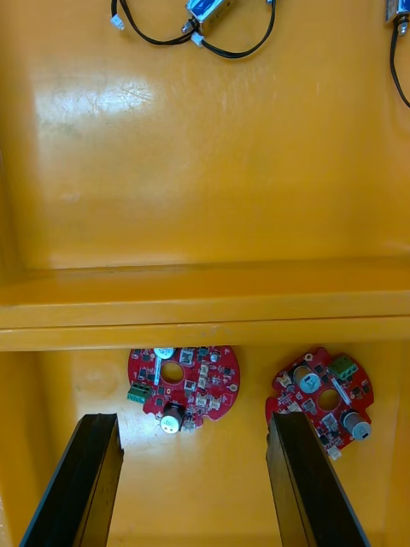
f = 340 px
- How much more distant than the point at x=381, y=62 is the point at x=388, y=461?
- 7.6 cm.
- Between the point at x=381, y=62 and the point at x=185, y=383, what's the distance?
- 26.7 cm.
- How far away does the point at x=337, y=190 sit from the point where this was shot?
- 23.9 cm.
- Calculate the distance from the point at x=388, y=461 to the point at x=386, y=75.
- 31.2 cm.
- Camera-to-point at x=386, y=75 range?
- 22.1 cm.
